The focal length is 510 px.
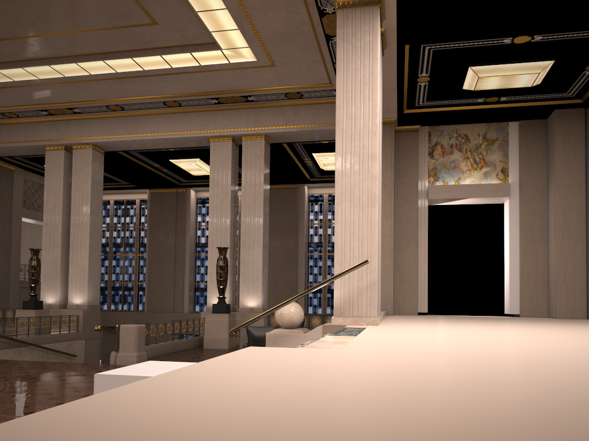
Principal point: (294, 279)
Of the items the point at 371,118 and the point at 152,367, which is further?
the point at 371,118

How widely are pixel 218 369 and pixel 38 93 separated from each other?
15.2m

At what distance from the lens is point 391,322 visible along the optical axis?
9395 mm

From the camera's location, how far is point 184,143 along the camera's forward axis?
53.7ft

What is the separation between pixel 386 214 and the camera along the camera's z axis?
1378 centimetres

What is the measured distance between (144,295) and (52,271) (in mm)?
7430

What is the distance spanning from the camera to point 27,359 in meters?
13.6

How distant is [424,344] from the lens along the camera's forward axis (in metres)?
4.66

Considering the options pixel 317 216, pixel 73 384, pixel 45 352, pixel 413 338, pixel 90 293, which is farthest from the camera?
pixel 317 216

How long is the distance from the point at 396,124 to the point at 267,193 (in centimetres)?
432

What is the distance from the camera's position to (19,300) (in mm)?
19959

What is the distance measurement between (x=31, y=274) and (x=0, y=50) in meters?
6.11

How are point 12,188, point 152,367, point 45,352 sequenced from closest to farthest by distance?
point 152,367, point 45,352, point 12,188

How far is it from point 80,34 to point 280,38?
4649 millimetres

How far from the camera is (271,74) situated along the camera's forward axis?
44.0ft

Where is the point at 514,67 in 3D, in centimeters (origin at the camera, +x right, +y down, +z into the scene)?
(471, -453, 1086)

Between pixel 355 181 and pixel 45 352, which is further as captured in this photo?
pixel 45 352

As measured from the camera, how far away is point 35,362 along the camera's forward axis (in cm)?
1047

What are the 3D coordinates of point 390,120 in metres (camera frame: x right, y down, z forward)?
(2.63, -4.33, 13.85)

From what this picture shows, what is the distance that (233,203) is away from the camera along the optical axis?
1569 centimetres

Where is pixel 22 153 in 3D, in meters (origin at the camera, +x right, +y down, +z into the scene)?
(-9.50, -4.39, 17.68)

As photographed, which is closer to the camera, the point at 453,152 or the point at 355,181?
the point at 355,181

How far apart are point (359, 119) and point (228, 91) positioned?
7419mm
